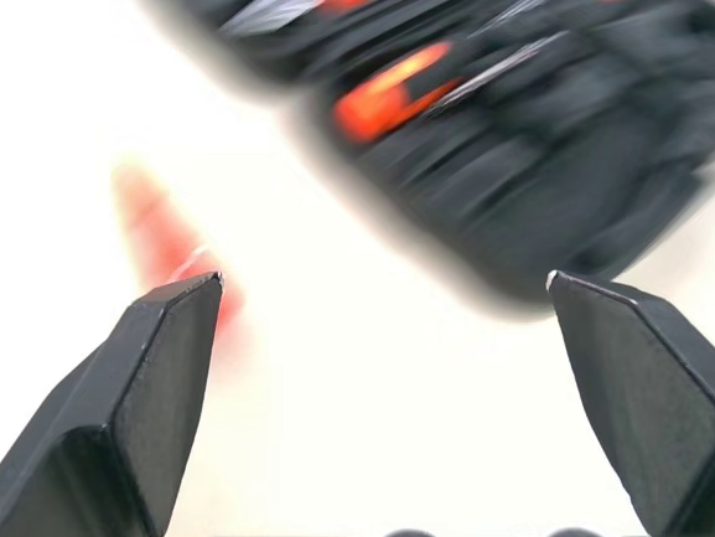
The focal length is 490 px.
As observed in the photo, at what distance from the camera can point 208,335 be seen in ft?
0.312

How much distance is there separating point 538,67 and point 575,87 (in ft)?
0.064

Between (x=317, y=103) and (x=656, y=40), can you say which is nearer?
(x=317, y=103)

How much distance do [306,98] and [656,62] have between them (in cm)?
17.7

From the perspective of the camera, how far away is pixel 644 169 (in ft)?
0.673

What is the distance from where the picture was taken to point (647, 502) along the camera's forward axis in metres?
0.073

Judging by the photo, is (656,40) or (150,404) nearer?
(150,404)

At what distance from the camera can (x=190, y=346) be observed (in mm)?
83

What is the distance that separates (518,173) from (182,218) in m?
0.135

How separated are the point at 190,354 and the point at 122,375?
0.067 feet

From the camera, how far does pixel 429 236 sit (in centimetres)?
19.0

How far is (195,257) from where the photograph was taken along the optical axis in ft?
0.574

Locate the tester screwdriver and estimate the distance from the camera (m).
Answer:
(161,232), 0.178 m

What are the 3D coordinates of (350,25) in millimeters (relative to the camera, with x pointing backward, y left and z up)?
(-214, 3, 107)

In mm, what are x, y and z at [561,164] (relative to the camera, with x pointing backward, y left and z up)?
(-215, -89, 46)

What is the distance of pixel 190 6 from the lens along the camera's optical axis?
213 mm

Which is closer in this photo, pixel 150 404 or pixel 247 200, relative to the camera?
pixel 150 404

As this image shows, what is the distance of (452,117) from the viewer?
0.209m
